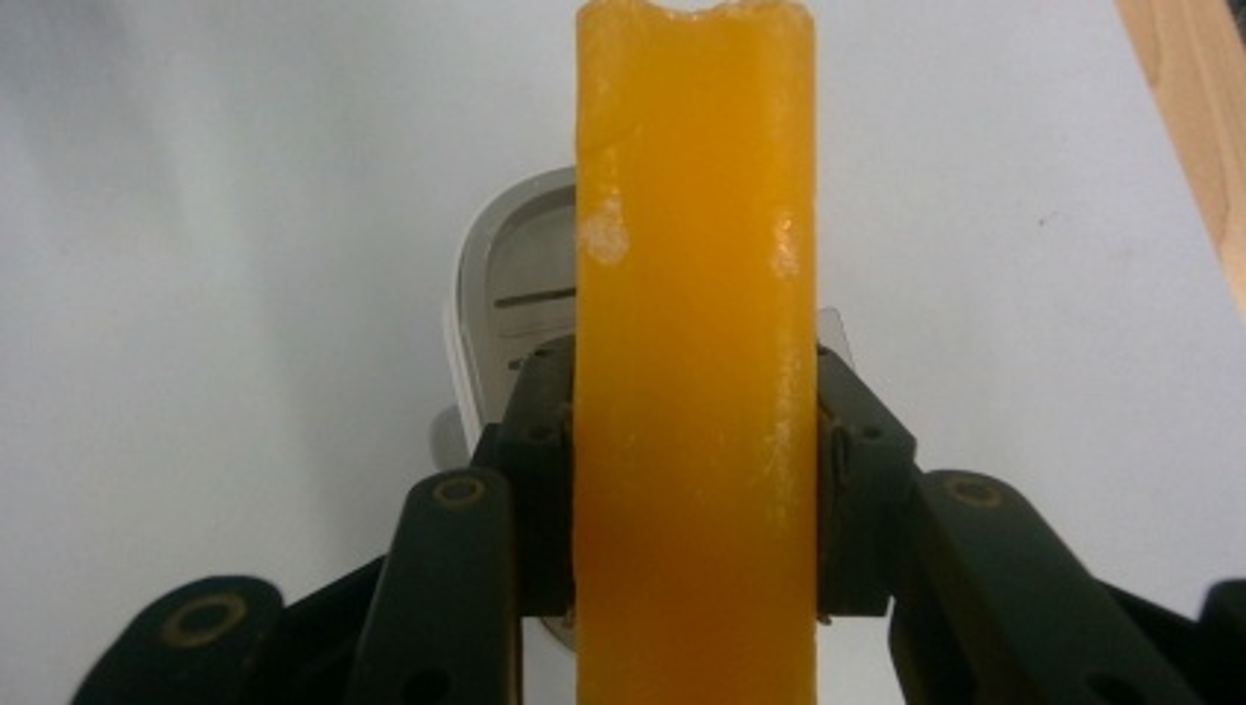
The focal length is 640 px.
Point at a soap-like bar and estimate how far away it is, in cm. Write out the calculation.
Position in the image: (694, 133)
Edges: (577, 352), (815, 352)
Span in pixels = 815 - 577 = 238 px
Physical span ~ 3.0 cm
Distance from the camera = focal length * physical span / span in pixels = 640 * 3.0 / 238 = 8.1 cm
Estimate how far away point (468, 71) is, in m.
0.22
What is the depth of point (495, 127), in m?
0.22
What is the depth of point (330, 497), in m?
0.20
